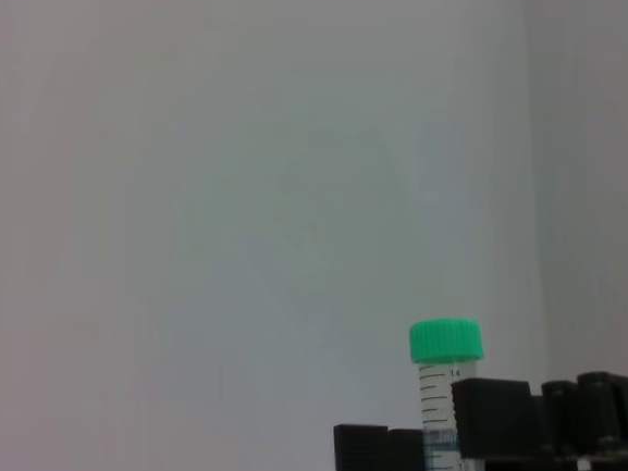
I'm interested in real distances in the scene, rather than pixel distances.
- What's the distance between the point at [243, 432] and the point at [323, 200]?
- 17.3 centimeters
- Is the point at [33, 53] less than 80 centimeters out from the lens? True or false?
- true
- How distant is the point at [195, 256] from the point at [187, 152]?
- 6.7 centimeters
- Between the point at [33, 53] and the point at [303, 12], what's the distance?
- 20.1 centimeters
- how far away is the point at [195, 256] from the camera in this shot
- 42.1 centimeters
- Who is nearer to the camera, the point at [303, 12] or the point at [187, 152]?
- the point at [187, 152]
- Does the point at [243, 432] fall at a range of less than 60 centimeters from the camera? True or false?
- true
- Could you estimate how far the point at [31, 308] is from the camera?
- 36.0 centimeters
